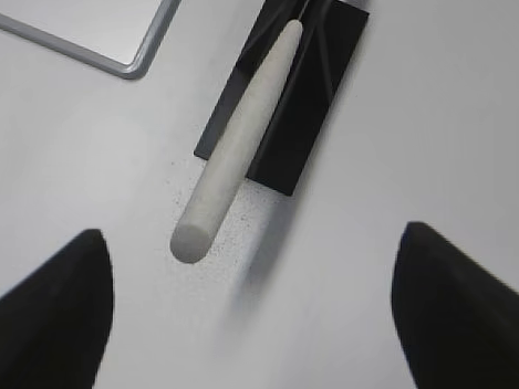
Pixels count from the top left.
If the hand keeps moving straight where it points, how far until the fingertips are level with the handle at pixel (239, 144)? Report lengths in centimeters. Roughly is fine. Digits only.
13
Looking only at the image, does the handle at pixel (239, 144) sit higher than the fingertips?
Yes
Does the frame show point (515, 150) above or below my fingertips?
Above
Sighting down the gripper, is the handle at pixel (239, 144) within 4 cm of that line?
Yes
